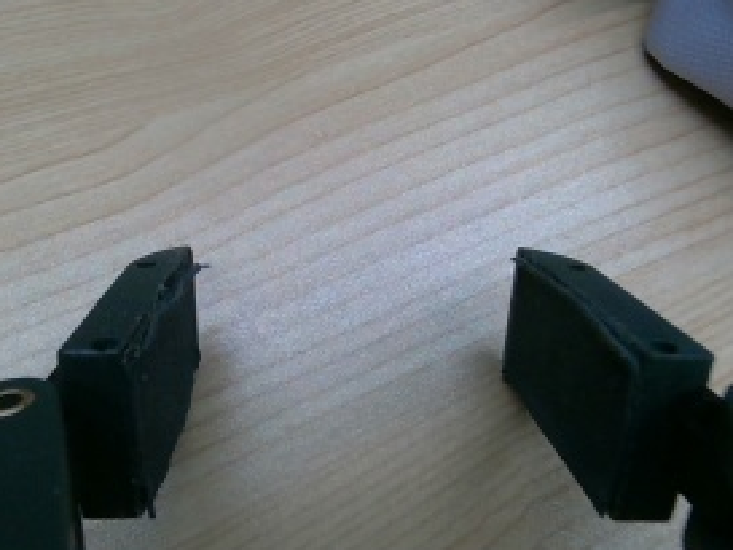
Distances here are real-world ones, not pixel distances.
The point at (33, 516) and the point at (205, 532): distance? 5.0 centimetres
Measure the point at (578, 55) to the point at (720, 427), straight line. 11.8 centimetres
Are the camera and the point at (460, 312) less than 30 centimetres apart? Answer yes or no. Yes
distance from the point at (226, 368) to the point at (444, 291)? 4.5 centimetres
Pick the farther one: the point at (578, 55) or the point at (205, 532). The point at (578, 55)
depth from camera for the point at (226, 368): 10.6 centimetres
